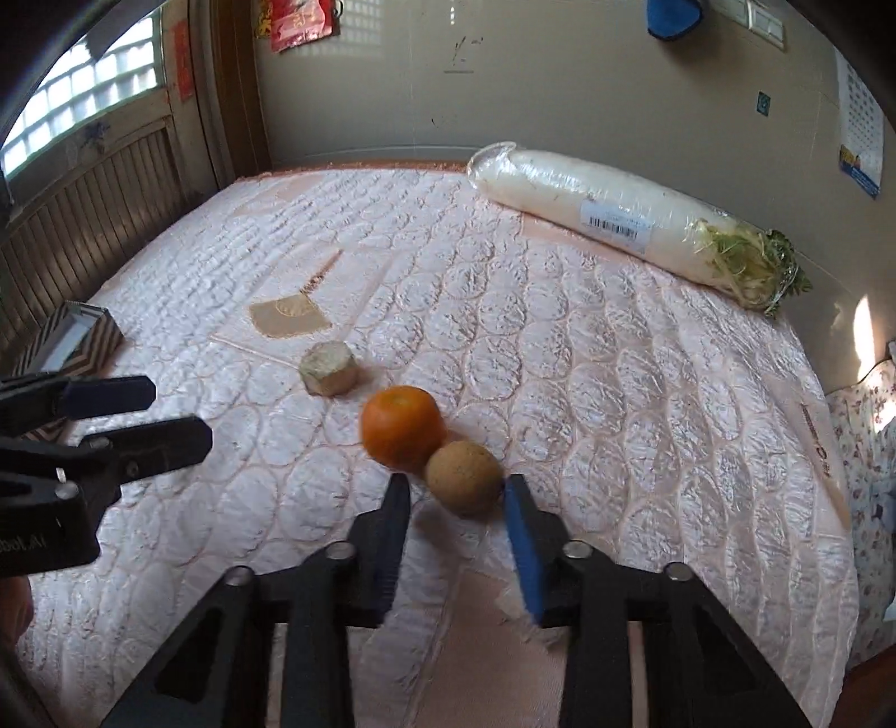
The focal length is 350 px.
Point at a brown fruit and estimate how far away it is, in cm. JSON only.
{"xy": [465, 476], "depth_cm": 11.5}
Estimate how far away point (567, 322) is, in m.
0.195
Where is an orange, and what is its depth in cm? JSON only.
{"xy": [402, 425], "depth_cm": 12.5}
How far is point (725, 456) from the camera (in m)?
0.134
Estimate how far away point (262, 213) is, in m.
0.329
